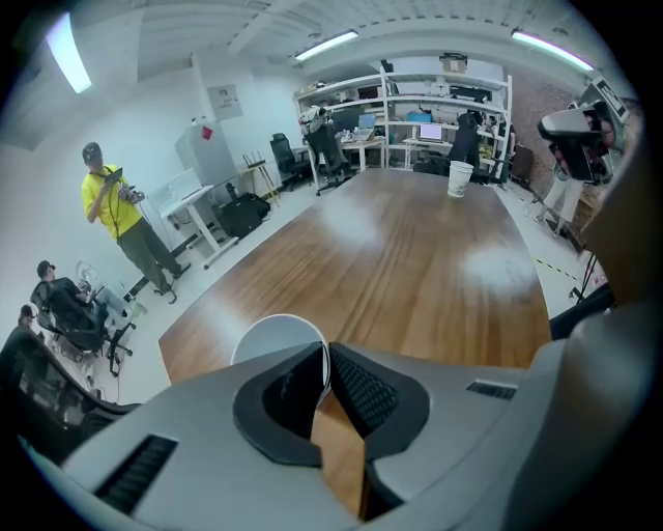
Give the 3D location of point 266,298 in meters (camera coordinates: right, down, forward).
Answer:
(-0.102, 0.062, 0.248)

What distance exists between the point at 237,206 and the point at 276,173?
1.554 m

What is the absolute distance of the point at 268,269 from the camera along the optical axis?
0.981 ft

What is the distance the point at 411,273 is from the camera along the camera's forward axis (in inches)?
9.39

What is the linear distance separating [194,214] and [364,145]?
7.222 feet

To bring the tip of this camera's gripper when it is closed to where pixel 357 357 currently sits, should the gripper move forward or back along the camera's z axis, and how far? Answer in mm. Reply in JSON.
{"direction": "back", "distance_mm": 32}

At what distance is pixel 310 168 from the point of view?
128.43 inches

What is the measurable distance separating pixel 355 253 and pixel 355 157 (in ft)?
12.081

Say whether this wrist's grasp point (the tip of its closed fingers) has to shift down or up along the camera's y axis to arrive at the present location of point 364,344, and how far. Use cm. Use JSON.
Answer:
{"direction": "down", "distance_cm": 4.9}

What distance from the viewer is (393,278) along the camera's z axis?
0.783ft

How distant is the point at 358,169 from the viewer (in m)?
2.725

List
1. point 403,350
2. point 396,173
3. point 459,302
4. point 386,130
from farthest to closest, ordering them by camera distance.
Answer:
point 386,130
point 396,173
point 459,302
point 403,350

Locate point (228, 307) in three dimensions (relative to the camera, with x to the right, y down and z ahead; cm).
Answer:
(-17.5, 8.3, 24.5)

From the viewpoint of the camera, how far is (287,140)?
107.63 inches

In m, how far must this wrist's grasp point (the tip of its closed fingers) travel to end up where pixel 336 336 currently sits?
0.089

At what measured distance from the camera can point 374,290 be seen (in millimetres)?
228

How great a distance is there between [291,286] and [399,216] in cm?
30.7

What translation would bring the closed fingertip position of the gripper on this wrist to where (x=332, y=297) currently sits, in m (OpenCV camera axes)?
(-0.002, 0.001, 0.122)

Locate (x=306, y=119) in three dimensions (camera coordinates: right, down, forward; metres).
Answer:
(-0.267, -1.745, 1.544)

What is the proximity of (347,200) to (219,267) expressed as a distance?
67.10 inches

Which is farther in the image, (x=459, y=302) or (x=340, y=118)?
(x=340, y=118)

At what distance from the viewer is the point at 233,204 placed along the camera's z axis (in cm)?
166.1

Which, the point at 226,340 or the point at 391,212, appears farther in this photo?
the point at 391,212

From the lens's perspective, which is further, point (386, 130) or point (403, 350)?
point (386, 130)

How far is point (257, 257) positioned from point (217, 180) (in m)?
2.161

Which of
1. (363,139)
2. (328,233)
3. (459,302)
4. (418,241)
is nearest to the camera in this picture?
(459,302)

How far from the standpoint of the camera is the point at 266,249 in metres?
0.348
